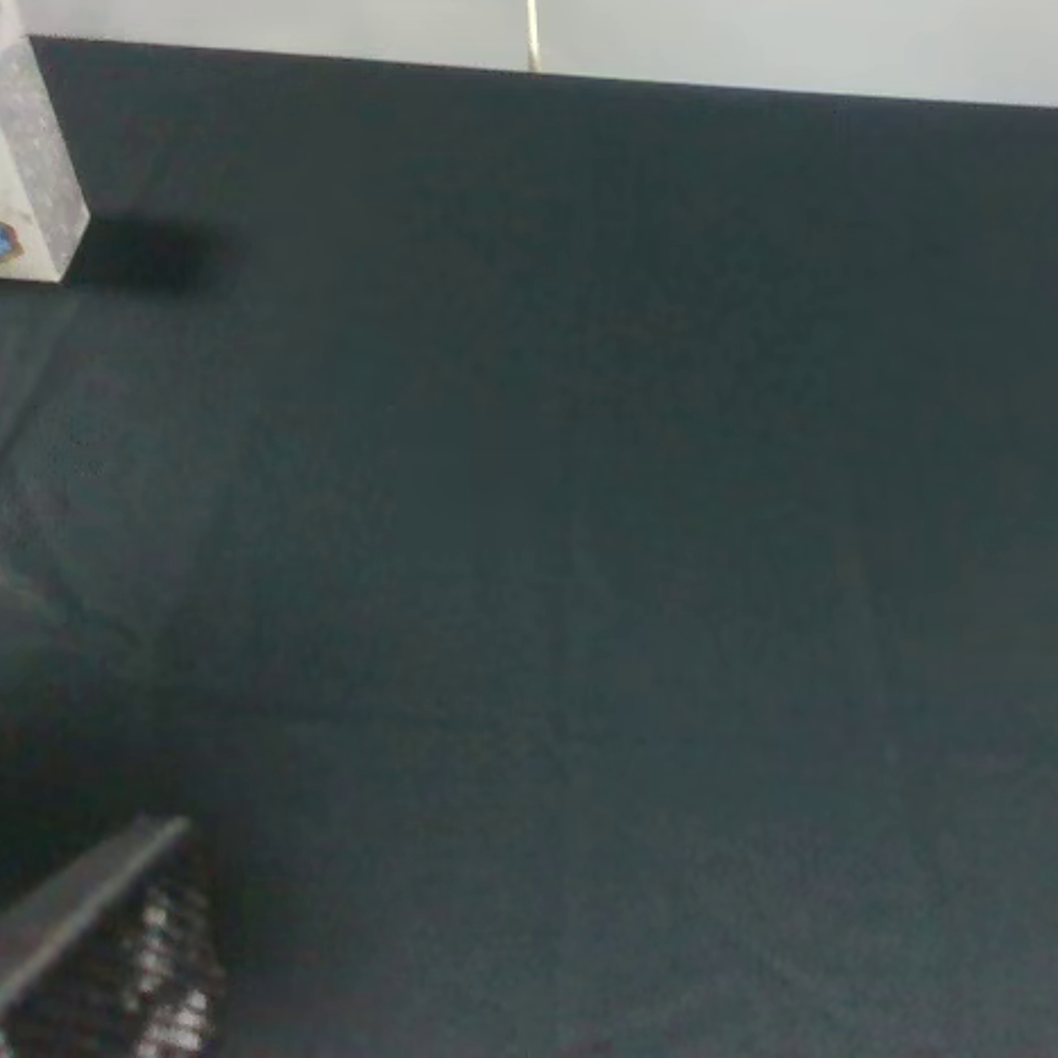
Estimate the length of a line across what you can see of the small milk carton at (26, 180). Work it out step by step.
True size: about 8.6 cm
Endpoints: (26, 32), (26, 279)
Size in pixels = 279 - 32 = 247 px
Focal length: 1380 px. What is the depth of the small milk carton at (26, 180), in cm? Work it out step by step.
Distance from the camera = focal length * true size / size in pixels = 1380 * 8.6 / 247 = 48.0 cm
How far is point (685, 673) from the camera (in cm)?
41.3
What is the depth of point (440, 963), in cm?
35.2
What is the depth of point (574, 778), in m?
0.388
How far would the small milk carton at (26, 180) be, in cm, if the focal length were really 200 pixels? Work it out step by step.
Distance from the camera = focal length * true size / size in pixels = 200 * 8.6 / 247 = 7.0 cm
